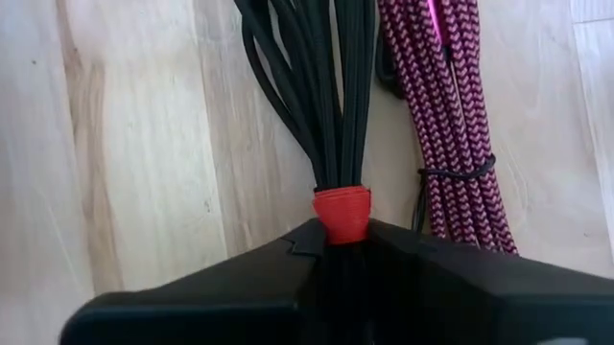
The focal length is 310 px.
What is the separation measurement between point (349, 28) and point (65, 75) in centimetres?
9.7

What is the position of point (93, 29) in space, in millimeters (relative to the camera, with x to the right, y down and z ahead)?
(-75, -51, 107)

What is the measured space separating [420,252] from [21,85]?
0.444ft

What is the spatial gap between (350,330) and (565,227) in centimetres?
9.3

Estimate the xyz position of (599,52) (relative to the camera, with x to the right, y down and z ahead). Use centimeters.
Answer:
(11.1, -4.8, 11.8)

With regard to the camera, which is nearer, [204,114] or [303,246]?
[303,246]

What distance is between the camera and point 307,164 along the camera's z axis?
4.32 inches

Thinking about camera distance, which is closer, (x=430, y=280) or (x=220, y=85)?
(x=430, y=280)

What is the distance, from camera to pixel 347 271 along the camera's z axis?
0.086 meters

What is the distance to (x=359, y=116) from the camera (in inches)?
3.57

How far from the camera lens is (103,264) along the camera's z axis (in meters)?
0.104

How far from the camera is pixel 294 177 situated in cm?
10.9

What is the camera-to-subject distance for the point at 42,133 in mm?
105

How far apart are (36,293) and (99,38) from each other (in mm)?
89

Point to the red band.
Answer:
[342,213]

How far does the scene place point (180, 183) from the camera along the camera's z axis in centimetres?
10.7

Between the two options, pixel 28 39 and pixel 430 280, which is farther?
pixel 28 39

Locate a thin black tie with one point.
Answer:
(456,172)

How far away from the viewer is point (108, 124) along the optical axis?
0.348ft
